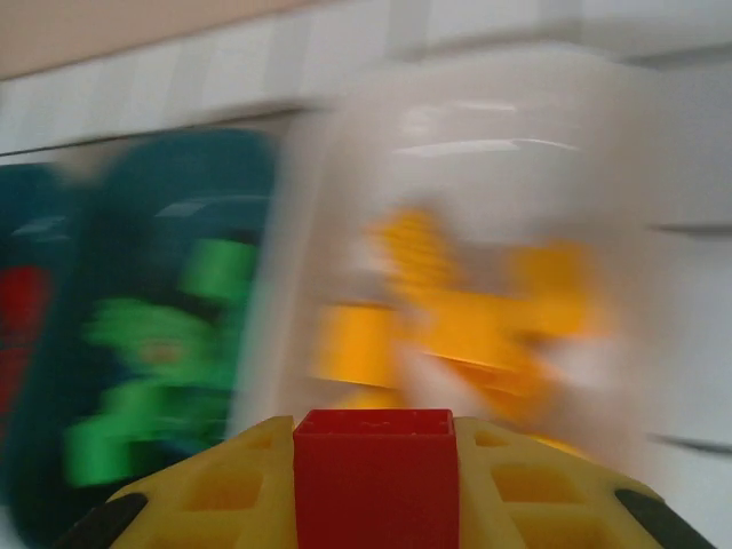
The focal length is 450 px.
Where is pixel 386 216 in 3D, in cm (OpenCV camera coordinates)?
(1.3, -3.8, 27.8)

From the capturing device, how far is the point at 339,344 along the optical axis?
0.233 metres

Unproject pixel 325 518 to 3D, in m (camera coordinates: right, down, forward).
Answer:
(-0.007, 0.040, 0.075)

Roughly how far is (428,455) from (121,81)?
48.4cm

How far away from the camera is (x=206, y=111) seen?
37.1 centimetres

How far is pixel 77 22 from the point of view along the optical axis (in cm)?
41.1

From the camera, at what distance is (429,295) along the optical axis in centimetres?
22.9

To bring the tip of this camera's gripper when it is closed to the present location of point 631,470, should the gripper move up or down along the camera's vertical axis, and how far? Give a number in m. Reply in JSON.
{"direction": "down", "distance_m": 0.051}

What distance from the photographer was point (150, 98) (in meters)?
0.404

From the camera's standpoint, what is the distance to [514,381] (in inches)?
8.07

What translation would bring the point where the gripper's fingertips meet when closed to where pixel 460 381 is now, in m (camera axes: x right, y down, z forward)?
(0.047, 0.019, 0.142)

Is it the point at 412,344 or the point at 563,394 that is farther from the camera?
the point at 412,344

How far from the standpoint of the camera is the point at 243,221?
1.045ft

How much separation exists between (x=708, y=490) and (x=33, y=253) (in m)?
0.500

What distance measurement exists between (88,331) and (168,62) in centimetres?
25.7

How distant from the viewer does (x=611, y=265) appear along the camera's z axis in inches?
8.88

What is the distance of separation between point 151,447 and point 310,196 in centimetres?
19.0

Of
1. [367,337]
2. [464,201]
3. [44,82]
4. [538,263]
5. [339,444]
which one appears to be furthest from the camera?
[44,82]

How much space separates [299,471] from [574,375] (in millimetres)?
180

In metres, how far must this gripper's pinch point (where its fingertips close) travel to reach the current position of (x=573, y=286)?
0.141

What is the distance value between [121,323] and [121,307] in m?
0.010

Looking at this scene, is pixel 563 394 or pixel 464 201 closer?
pixel 563 394

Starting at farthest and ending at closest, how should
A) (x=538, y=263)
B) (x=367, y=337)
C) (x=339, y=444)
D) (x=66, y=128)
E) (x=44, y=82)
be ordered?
(x=44, y=82) > (x=66, y=128) > (x=367, y=337) > (x=538, y=263) > (x=339, y=444)

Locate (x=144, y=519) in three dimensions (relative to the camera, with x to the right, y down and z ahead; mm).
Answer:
(-29, 31, 58)

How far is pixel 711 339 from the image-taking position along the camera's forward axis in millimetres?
202

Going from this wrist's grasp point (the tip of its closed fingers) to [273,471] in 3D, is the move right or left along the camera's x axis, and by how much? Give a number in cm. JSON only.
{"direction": "left", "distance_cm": 1.6}

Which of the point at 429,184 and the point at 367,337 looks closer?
the point at 367,337
